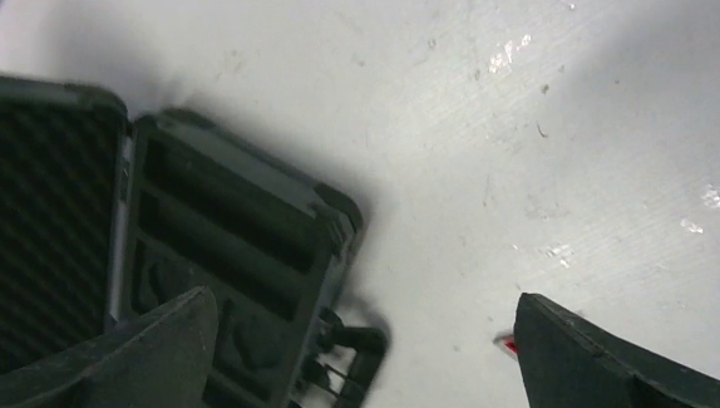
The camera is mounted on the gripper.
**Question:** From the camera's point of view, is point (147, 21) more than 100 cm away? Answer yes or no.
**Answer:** no

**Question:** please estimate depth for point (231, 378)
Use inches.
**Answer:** 20.2

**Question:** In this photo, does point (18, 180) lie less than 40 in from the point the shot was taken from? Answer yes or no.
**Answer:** yes

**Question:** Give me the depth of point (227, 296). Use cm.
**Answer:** 47.3

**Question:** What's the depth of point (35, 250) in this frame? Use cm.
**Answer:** 49.2

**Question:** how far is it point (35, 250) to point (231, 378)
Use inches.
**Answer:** 8.3

